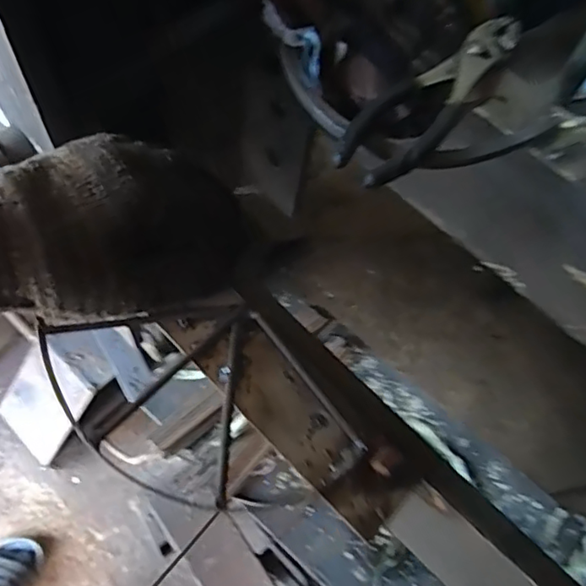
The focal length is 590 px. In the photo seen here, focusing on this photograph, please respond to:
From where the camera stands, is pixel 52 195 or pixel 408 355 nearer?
pixel 52 195

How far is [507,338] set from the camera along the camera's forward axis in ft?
4.65

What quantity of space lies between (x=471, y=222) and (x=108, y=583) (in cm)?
99.2

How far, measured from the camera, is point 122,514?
1.19 metres

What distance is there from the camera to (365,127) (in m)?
0.41

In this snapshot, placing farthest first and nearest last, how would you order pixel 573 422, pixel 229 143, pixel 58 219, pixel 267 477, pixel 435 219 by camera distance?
pixel 573 422 → pixel 267 477 → pixel 229 143 → pixel 435 219 → pixel 58 219

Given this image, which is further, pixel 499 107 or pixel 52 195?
pixel 499 107

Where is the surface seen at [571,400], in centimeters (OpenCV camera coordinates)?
(63.8, 24.8, 138.8)

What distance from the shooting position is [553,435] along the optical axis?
1405 millimetres

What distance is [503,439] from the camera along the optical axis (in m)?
1.44

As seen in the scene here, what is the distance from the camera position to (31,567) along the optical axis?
43.25 inches

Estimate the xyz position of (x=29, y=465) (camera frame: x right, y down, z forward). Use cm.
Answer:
(-55.2, 36.1, 120.9)

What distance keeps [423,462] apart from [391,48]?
0.29 meters

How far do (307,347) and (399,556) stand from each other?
1.958 feet

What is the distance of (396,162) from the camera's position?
15.67 inches

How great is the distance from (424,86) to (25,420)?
3.338ft

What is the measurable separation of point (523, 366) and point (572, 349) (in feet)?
0.37

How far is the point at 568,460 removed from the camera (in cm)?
138.8

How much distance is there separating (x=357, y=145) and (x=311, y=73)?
70mm

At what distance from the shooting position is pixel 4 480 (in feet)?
3.90

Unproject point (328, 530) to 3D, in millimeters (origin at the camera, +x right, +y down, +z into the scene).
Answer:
(50, 343, 850)

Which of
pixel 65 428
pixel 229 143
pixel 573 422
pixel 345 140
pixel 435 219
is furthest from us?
pixel 573 422

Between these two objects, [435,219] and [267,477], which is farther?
[267,477]
